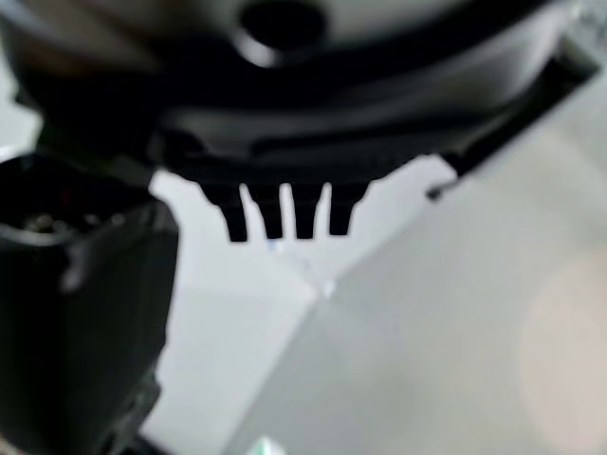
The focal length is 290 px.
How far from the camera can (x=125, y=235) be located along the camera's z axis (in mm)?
62

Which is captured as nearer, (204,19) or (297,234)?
(204,19)

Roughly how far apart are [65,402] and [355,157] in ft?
0.311

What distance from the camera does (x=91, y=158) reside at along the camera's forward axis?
62mm

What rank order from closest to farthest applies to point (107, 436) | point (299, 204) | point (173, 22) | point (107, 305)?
point (173, 22) < point (107, 305) < point (107, 436) < point (299, 204)

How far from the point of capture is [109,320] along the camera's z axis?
0.212ft

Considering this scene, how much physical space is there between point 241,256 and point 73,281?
642mm

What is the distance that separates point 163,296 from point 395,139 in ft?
0.245

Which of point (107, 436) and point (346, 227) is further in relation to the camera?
point (346, 227)

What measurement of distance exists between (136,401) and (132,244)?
0.181 feet

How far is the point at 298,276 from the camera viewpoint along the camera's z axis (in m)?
0.721

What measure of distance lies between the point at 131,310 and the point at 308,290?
0.668 metres

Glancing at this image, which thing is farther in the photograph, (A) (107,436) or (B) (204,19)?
(A) (107,436)

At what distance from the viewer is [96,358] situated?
6.5 cm

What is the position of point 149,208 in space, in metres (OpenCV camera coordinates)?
(-0.036, -0.007, 0.067)

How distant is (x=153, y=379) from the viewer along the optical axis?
0.308 feet

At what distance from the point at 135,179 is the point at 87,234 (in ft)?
0.059

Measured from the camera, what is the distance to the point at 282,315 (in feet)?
2.276

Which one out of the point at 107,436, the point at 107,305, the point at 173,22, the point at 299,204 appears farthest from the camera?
the point at 299,204

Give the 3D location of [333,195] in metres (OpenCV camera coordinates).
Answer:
(0.014, -0.019, 0.131)

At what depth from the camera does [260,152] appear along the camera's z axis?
0.066 m

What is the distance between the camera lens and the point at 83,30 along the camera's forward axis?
4.2 centimetres

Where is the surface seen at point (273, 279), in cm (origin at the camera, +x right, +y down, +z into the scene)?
(-7.1, 10.4, 70.3)
